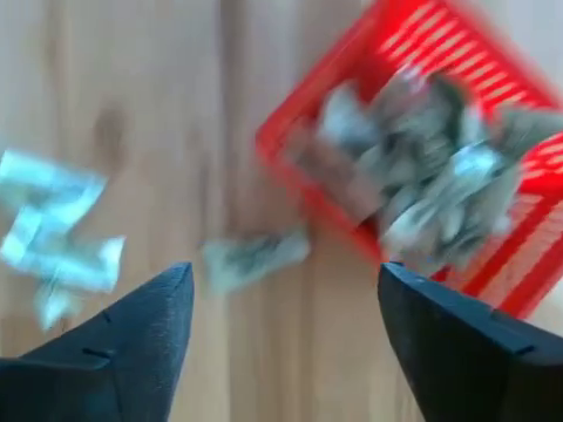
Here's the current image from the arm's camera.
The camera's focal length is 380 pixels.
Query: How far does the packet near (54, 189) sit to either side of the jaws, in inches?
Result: It's 4.9 in to the left.
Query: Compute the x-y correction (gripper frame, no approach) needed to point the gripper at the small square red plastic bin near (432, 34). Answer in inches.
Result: Shift 3.0 in to the right and 2.9 in up.
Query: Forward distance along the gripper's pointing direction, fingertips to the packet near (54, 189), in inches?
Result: 4.2 in ahead.
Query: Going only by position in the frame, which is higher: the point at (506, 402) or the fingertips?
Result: In the frame, the fingertips appear higher than the point at (506, 402).
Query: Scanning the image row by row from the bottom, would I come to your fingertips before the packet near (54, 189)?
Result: Yes.
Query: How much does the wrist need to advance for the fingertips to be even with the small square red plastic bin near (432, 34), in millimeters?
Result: It's 113 mm.
